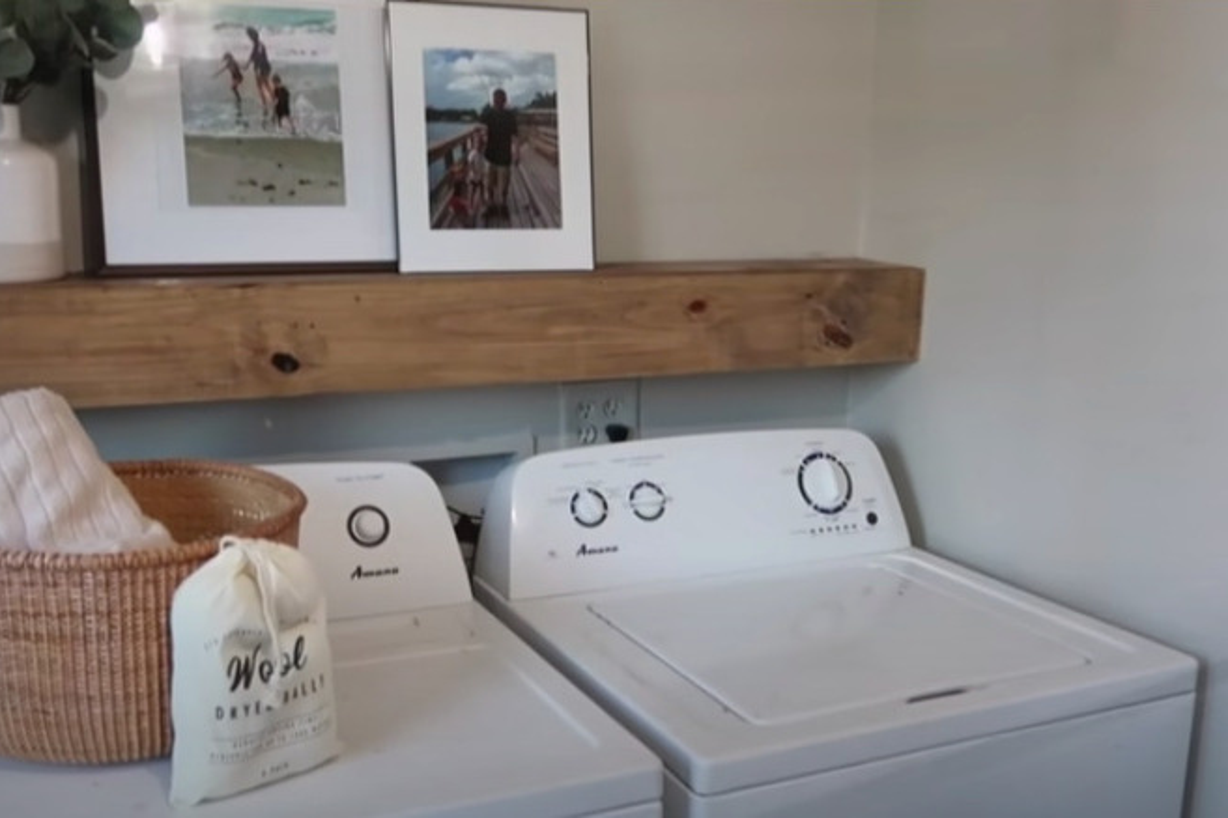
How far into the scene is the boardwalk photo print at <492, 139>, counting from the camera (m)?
2.39 m
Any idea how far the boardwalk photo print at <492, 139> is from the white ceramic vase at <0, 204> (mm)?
664 mm
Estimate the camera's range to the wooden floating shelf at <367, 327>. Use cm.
224 cm
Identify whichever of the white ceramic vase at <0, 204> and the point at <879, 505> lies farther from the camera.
the point at <879, 505>
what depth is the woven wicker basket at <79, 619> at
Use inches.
70 in
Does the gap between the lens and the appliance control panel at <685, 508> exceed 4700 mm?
no
